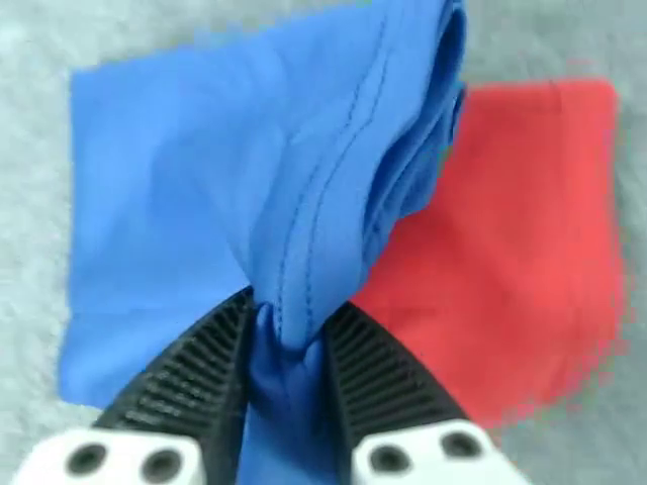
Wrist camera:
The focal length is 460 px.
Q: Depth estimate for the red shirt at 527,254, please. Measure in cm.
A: 20.9
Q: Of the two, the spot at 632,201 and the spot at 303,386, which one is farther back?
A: spot at 632,201
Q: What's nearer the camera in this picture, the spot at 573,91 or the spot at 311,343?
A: spot at 311,343
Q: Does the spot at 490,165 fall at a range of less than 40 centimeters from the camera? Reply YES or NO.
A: YES.
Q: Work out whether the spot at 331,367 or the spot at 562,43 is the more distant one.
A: spot at 562,43
